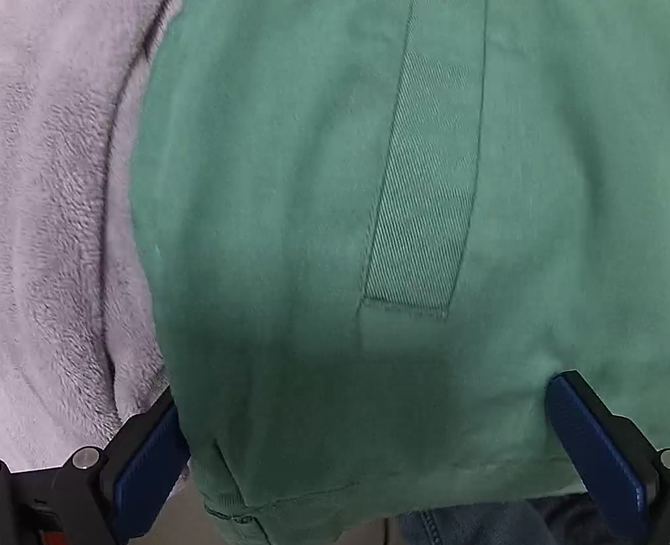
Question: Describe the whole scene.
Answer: A piece of green fabric with a stitched band fills most of the view, between two black gripper fingers with blue pads. A soft, fuzzy greyish-purple fabric lies on the left. Some blue denim shows at the bottom edge.

Question: Is it more than 200 millimetres from the camera to pixel (167, 112)?
Answer: no

Question: what's the real distance pixel (72, 389) to pixel (254, 242)
Reply in plain English.
Answer: The segment joining pixel (72, 389) and pixel (254, 242) has a length of 70 millimetres.

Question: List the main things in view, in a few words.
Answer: Green cloth garment, fuzzy grey fabric, blue denim, two gripper fingers

Question: If I'm looking through this camera, how far away is the small green jacket at (506, 124)? Reply in plain English.
Answer: The small green jacket at (506, 124) is at a depth of 95 millimetres.

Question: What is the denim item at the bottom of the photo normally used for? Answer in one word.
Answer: Wearing

Question: Length of the straight line joining the small green jacket at (506, 124) and pixel (518, 144)? Reply in plain English.
Answer: A straight line from the small green jacket at (506, 124) to pixel (518, 144) would be 6 millimetres long.

